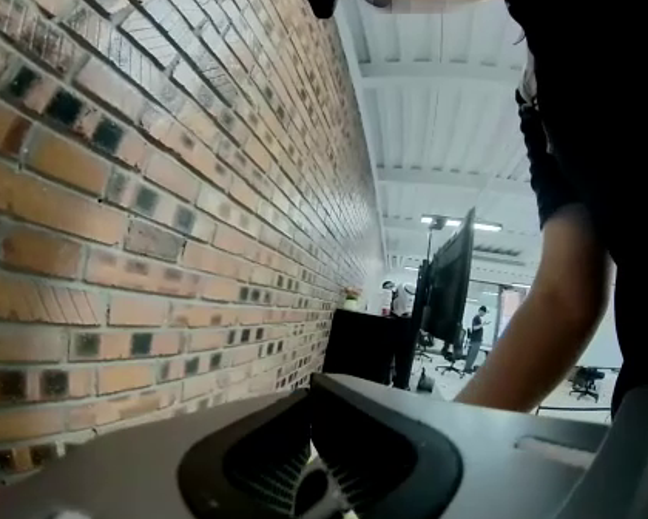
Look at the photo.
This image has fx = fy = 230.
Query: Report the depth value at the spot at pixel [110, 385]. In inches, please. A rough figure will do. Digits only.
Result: 10
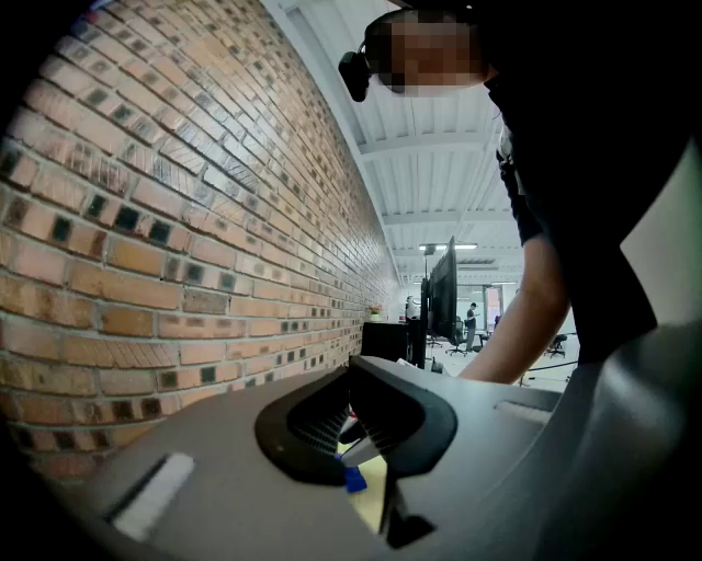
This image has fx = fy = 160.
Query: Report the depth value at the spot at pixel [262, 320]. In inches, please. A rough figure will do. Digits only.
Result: 18
